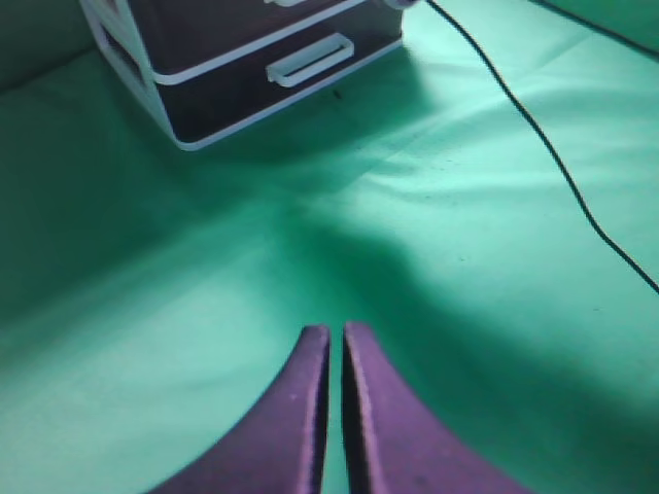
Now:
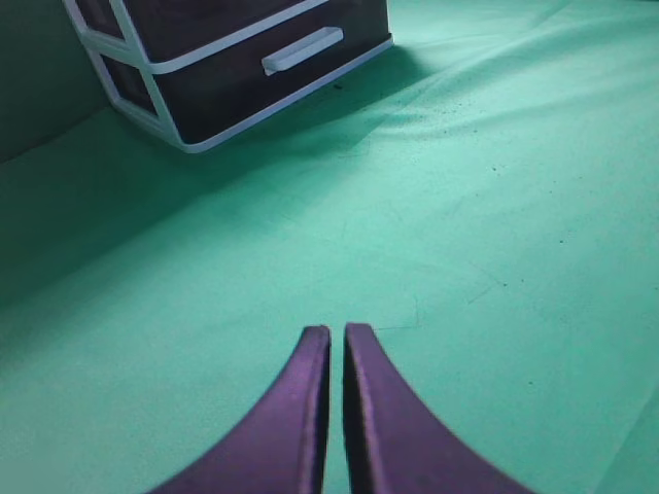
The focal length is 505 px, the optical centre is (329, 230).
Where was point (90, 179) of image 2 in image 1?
[74, 157]
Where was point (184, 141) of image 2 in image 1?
[178, 138]
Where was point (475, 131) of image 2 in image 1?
[455, 203]
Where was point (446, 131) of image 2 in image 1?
[429, 195]
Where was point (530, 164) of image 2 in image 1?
[493, 261]
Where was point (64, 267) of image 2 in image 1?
[50, 274]
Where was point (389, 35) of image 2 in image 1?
[400, 35]
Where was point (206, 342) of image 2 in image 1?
[183, 399]
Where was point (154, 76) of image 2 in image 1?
[156, 83]
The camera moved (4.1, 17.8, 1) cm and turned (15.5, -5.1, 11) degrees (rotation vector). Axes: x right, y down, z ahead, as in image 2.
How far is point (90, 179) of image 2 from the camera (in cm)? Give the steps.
Same point in image 1: (74, 157)
Lens distortion: small
Without the rotation = (74, 157) rotated by (-15.5, 5.1, -11) degrees = (130, 338)
Shift in y = 338 − 179 = 159 px
Pixels from centre = 338 − 230 = 108 px
Depth = (focal length × move down − pixels from centre × move ahead) / shift = (505 × 17.8 − 108 × 1) / 159 = (8989 − 108) / 159 = 8881 / 159 = 55.9 cm
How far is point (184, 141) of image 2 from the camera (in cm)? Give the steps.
Same point in image 1: (178, 138)
Lens distortion: small
Without the rotation = (178, 138) rotated by (-15.5, 5.1, -11) degrees = (225, 301)
Shift in y = 301 − 141 = 160 px
Pixels from centre = 301 − 230 = 71 px
Depth = (focal length × move down − pixels from centre × move ahead) / shift = (505 × 17.8 − 71 × 1) / 160 = (8989 − 71) / 160 = 8918 / 160 = 55.7 cm
